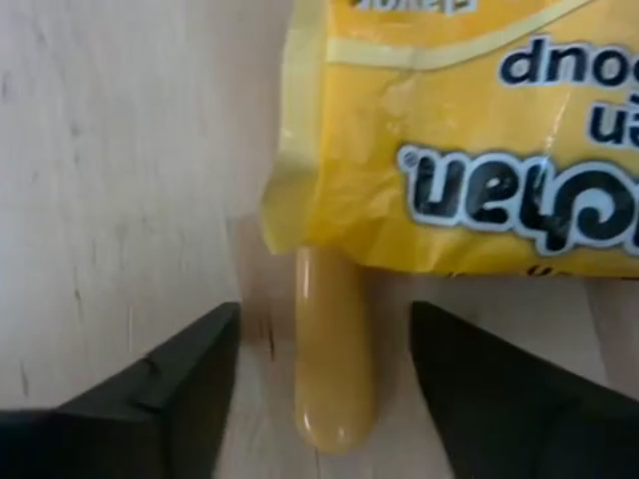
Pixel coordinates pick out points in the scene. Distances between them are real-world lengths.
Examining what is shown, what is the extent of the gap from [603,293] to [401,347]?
53 millimetres

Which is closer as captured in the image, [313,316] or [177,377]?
[177,377]

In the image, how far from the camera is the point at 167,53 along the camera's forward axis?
0.108m

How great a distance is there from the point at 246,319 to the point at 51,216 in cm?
5.7

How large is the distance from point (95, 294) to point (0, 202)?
3.4 cm

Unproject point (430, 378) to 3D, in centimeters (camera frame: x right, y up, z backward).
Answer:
(2.4, -3.0, -9.5)

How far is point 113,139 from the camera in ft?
0.350

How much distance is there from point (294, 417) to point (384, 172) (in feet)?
0.212

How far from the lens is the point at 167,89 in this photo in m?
0.108

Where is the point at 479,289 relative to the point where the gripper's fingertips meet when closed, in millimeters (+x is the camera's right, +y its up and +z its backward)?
(38, 7, -2)

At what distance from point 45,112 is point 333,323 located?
90mm

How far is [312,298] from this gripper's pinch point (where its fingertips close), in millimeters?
11

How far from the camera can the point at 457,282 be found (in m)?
0.111

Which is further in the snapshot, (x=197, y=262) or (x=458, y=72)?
(x=197, y=262)

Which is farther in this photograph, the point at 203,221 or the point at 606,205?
the point at 203,221

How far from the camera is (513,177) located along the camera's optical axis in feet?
0.261

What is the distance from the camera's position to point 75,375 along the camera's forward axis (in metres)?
0.104

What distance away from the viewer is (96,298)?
4.14 inches

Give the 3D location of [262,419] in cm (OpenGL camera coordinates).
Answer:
(-1.4, -4.5, -10.7)

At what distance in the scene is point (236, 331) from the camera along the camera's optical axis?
9.9 centimetres

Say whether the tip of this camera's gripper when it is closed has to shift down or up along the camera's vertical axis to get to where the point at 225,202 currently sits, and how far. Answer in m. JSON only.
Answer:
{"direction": "up", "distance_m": 0.029}

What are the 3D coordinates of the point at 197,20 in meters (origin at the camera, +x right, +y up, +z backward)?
(-0.031, 0.056, -0.109)

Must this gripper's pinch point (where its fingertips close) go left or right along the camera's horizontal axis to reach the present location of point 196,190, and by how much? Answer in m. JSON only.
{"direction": "left", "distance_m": 0.033}

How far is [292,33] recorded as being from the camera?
0.087 metres

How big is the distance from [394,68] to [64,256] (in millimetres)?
90
